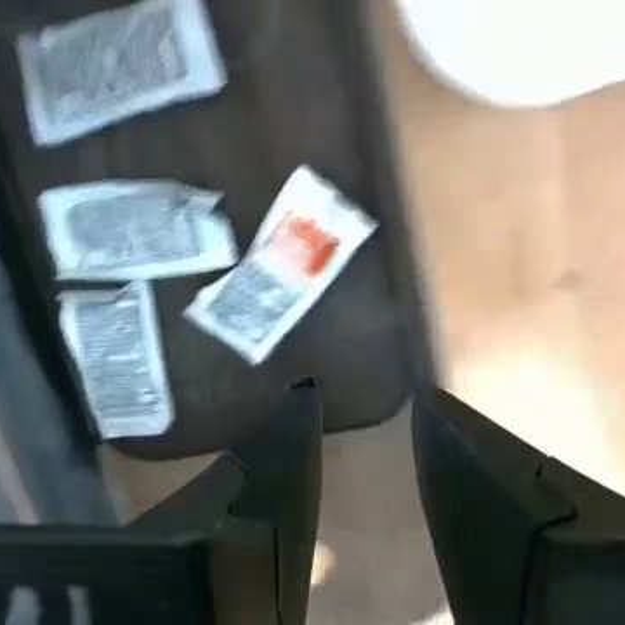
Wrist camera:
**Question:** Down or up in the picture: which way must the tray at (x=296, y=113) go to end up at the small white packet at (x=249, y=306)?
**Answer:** Down

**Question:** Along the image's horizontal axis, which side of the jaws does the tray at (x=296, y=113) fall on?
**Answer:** Left

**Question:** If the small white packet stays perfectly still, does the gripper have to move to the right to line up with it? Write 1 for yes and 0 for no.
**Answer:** 0

